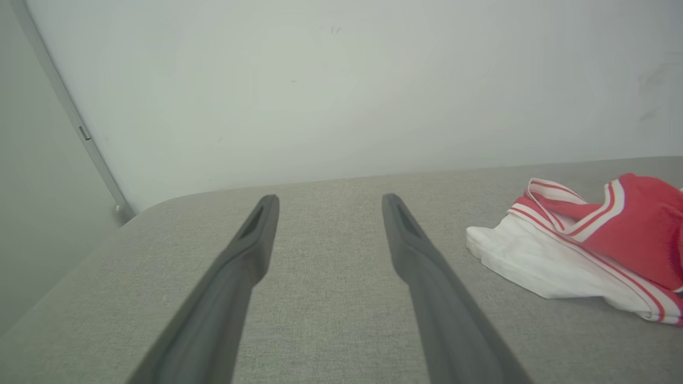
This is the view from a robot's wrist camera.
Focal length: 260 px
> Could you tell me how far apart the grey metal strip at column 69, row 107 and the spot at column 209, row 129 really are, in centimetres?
From the grey metal strip at column 69, row 107 to the spot at column 209, row 129 it is 34.0 centimetres.
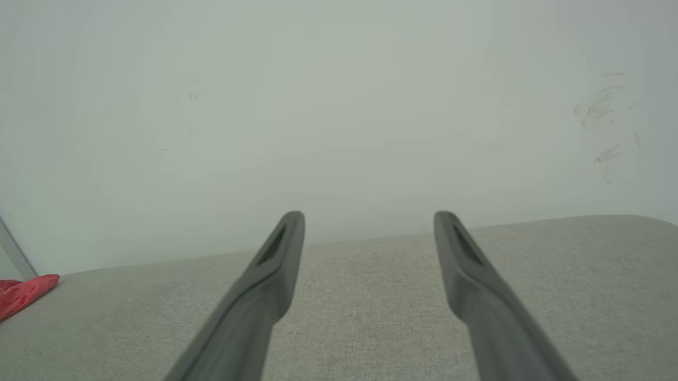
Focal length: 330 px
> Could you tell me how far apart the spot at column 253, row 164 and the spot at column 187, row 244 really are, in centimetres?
From the spot at column 253, row 164 to the spot at column 187, row 244 it is 27.7 centimetres.
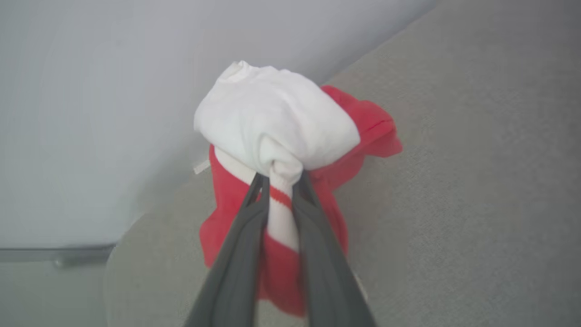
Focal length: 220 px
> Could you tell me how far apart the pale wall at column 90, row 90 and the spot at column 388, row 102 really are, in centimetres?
From the pale wall at column 90, row 90 to the spot at column 388, row 102 it is 47.9 centimetres.
